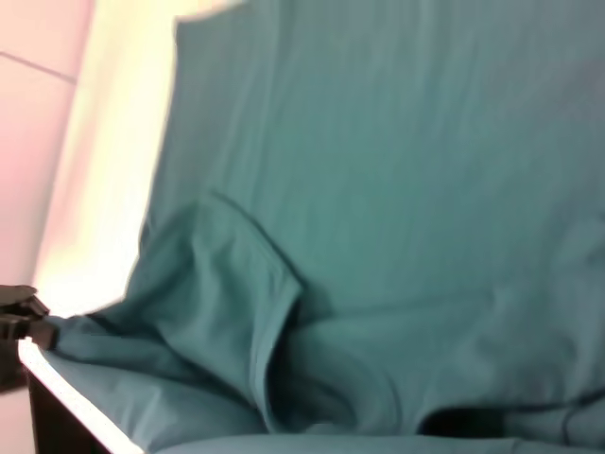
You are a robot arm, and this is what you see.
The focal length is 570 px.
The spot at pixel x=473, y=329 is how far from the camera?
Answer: 11.8 in or so.
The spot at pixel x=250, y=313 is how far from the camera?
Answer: 17.4 in or so.
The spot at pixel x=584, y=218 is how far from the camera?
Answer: 10.7 in or so.
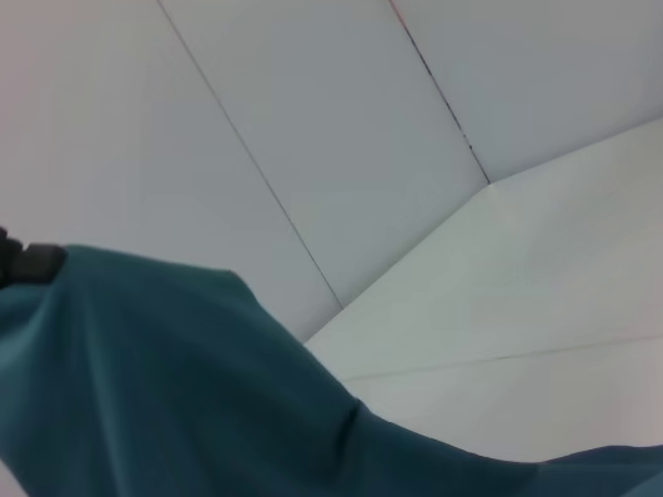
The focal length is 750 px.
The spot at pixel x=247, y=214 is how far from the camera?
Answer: 40.5 in or so.
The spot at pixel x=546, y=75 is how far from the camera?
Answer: 44.9 in or so.
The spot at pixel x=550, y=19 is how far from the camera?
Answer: 43.1 in or so.
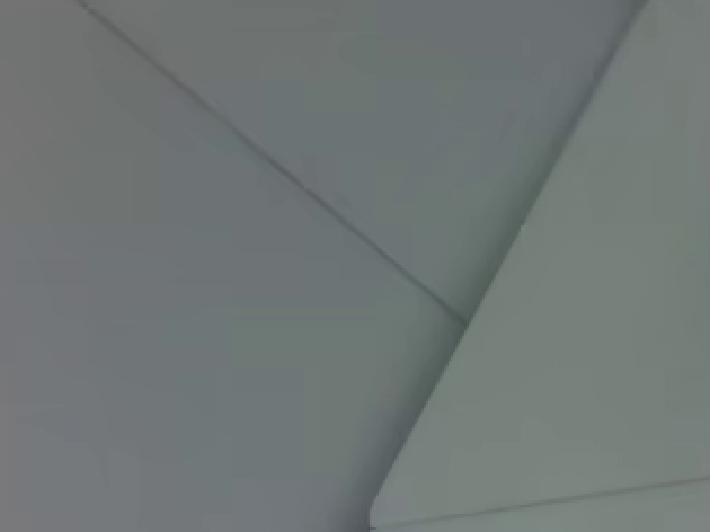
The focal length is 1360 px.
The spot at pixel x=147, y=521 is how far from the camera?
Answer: 39.0 in or so.
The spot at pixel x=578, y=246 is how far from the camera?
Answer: 41.0 in or so.
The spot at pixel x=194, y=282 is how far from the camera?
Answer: 41.2 in or so.
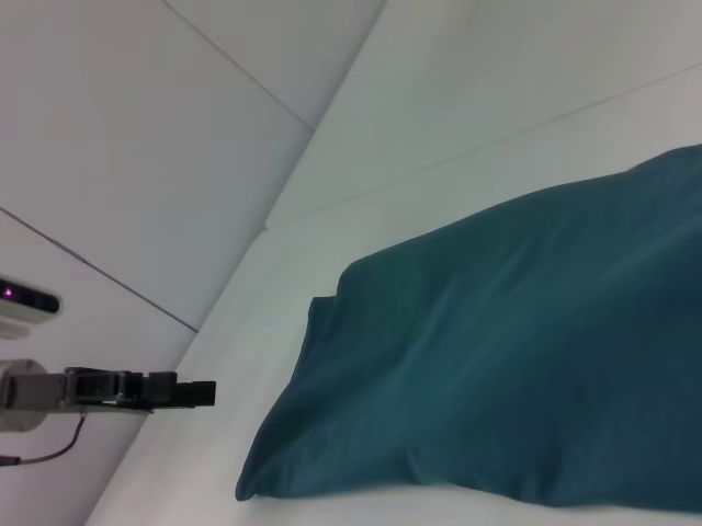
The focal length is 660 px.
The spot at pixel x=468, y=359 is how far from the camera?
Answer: 16.9 in or so.
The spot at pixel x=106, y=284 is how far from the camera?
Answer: 36.4 in or so.
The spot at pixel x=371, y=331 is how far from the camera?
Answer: 21.9 in or so.
